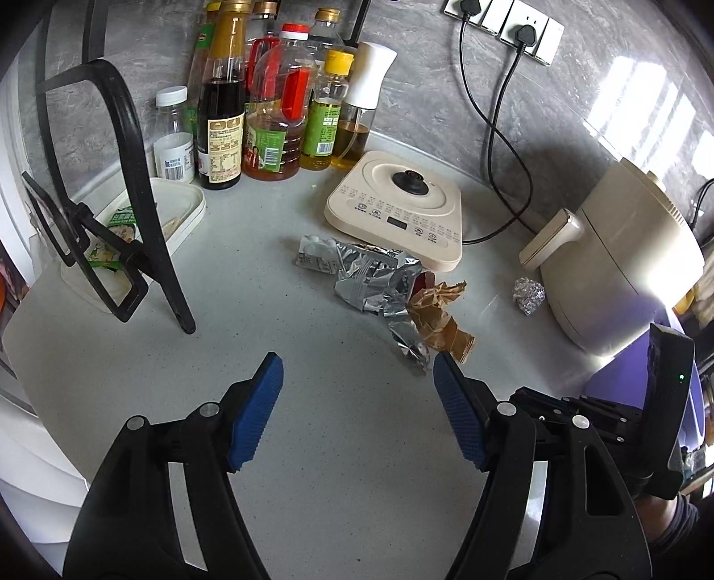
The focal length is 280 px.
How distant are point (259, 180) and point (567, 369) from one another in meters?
0.495

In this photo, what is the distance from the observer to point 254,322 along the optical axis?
0.715 ft

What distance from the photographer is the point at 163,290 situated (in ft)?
0.479

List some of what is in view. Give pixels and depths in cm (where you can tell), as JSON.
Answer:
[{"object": "white tray", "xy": [178, 210], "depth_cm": 24.5}, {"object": "cream air fryer", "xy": [625, 250]}, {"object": "foil ball", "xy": [529, 295], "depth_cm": 29.7}, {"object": "black dish rack", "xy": [149, 216], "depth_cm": 10.4}, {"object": "cream induction hob", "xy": [397, 205], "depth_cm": 33.3}, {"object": "silver bag", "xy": [375, 277], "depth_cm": 21.9}]

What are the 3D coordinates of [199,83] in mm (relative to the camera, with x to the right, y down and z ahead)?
(-185, -238, 217)

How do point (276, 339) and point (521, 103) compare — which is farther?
point (521, 103)

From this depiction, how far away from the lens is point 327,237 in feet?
0.991

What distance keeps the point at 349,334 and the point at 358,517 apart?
6.06 inches

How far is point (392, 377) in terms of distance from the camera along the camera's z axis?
0.221 m

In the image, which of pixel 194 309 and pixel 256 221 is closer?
pixel 194 309

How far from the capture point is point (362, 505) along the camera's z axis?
5.90 inches

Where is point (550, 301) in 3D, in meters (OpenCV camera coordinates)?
(0.288, 0.023, 0.333)

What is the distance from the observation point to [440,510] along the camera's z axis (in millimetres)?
155

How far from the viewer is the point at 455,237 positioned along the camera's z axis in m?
0.323

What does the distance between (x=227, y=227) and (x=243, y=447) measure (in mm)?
262

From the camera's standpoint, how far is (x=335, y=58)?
25.6cm

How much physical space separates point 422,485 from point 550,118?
1.677 feet
